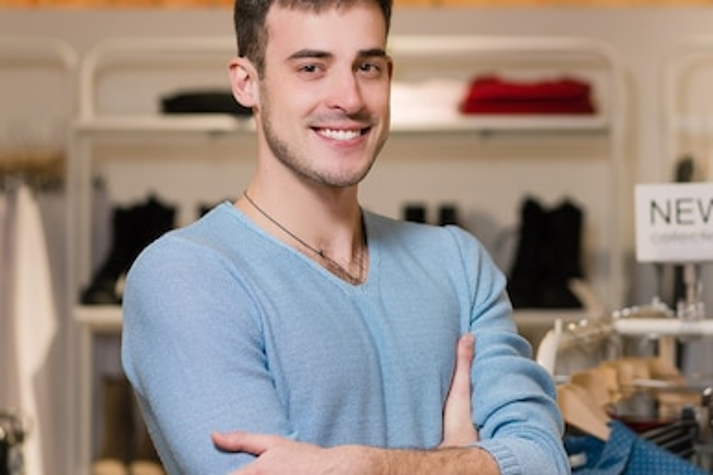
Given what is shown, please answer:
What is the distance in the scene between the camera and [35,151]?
5325 mm

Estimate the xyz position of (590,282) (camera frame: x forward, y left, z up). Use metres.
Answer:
(5.14, -0.70, -0.14)

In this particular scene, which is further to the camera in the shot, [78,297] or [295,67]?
[78,297]

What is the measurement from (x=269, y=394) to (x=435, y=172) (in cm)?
333

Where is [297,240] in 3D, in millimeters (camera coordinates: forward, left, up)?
(2109, 72, -3)

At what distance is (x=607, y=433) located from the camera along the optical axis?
2828 millimetres

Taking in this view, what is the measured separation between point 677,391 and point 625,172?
202 cm

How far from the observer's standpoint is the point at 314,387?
6.47 feet

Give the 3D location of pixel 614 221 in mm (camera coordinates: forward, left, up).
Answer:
(4815, -726, 44)

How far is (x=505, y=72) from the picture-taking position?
519cm

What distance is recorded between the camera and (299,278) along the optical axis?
2043mm

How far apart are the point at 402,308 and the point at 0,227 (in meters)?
3.03

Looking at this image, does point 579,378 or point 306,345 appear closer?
point 306,345

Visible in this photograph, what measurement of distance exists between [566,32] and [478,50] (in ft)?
1.15

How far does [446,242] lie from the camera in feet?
7.37

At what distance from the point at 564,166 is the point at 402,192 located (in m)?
0.50

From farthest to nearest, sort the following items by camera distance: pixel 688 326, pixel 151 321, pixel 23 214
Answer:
pixel 23 214, pixel 688 326, pixel 151 321

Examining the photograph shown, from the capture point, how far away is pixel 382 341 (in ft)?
6.77

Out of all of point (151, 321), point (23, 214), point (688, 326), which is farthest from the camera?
point (23, 214)

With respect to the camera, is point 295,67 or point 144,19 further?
point 144,19

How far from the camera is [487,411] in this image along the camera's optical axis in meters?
2.08

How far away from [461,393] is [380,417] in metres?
0.12

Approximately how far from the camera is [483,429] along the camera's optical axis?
2081 millimetres
